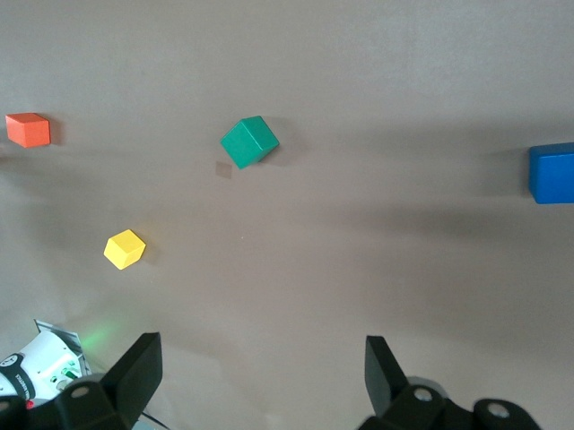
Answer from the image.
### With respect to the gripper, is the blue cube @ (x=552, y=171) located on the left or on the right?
right

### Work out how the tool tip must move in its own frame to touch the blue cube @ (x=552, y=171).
right by 26.4 cm, then up by 8.3 cm, then forward by 17.3 cm

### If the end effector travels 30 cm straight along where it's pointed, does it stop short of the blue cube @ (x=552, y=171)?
no

